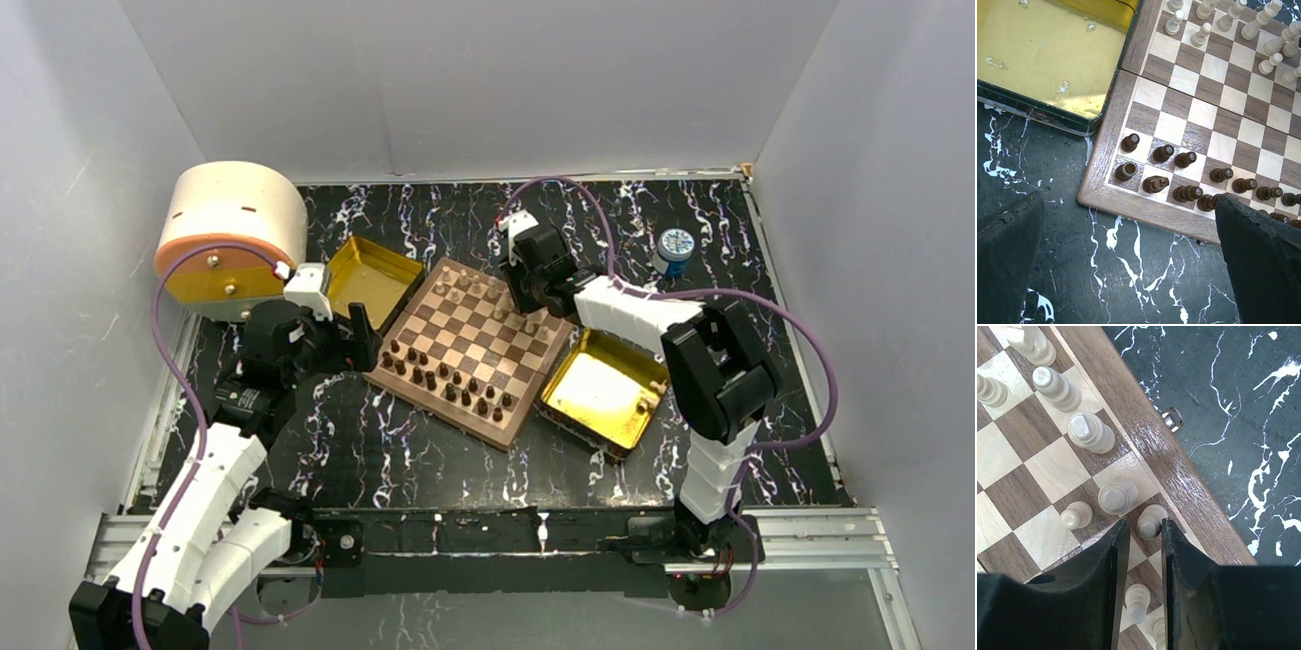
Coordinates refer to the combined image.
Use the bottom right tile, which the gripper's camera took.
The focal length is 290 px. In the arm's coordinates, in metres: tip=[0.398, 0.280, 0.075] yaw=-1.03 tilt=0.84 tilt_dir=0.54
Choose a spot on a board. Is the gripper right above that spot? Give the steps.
Board: pixel (1169, 461)
Spot straight below the gripper: (1145, 519)
Offset right in the picture ≈ 0.015 m
Offset up in the picture ≈ 0.034 m
Picture right, in the arm's axes = (cos(yaw), sin(yaw)) = (cos(-1.03), sin(-1.03)) = (0.515, -0.857)
Picture up, in the arm's axes = (-sin(yaw), cos(yaw)) = (0.857, 0.515)
Move = offset right × picture right + offset up × picture up = 0.015 × (0.515, -0.857) + 0.034 × (0.857, 0.515) = (0.037, 0.005) m
New position = tip + move = (0.398, 0.280) + (0.037, 0.005) = (0.435, 0.285) m
Length of the move = √(0.037² + 0.005²) = 0.037 m
Lined up (within 0.02 m)? 0.037 ≥ 0.02, so no
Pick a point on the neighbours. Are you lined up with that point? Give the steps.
Neighbours: pixel (1117, 496)
Spot straight below the gripper: (1145, 519)
Offset right in the picture ≈ -0.011 m
Offset up in the picture ≈ 0.016 m
Picture right, in the arm's axes = (cos(yaw), sin(yaw)) = (cos(-1.03), sin(-1.03)) = (0.515, -0.857)
Picture up, in the arm's axes = (-sin(yaw), cos(yaw)) = (0.857, 0.515)
Move = offset right × picture right + offset up × picture up = -0.011 × (0.515, -0.857) + 0.016 × (0.857, 0.515) = (0.008, 0.018) m
New position = tip + move = (0.398, 0.280) + (0.008, 0.018) = (0.406, 0.298) m
Length of the move = √(0.008² + 0.018²) = 0.01970 m
Lined up (within 0.02 m)? 0.01970 < 0.02, so yes
